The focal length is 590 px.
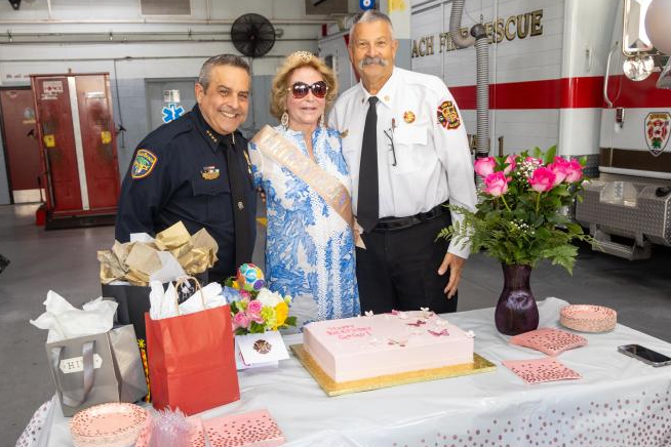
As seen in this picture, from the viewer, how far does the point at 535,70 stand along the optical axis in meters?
4.89

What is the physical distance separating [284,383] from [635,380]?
2.87 ft

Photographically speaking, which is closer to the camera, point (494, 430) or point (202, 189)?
point (494, 430)

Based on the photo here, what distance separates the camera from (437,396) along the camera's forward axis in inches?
55.1

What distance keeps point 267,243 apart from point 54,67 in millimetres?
9927

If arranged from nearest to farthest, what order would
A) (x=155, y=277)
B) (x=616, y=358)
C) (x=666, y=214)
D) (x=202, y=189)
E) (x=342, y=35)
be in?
(x=155, y=277)
(x=616, y=358)
(x=202, y=189)
(x=666, y=214)
(x=342, y=35)

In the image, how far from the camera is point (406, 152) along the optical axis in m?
2.21

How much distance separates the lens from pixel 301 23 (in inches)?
460

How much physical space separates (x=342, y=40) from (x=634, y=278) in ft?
20.0

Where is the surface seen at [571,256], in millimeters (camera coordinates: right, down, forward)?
(655, 93, 1678)

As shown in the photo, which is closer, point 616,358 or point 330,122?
point 616,358

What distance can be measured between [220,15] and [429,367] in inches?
429

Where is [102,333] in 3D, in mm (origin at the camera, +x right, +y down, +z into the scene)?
(-510, 241, 1271)

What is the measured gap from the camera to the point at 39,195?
1098cm

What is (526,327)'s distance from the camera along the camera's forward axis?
1800mm

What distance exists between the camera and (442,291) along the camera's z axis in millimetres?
2322

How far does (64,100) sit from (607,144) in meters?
7.45

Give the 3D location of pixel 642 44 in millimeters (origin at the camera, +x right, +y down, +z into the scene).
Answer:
(2060, -1201, 4113)

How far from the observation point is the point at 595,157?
4695 mm

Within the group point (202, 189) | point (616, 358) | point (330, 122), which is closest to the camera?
point (616, 358)

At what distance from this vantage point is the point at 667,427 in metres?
1.58

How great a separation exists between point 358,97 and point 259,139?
1.55 feet

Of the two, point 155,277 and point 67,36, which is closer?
point 155,277
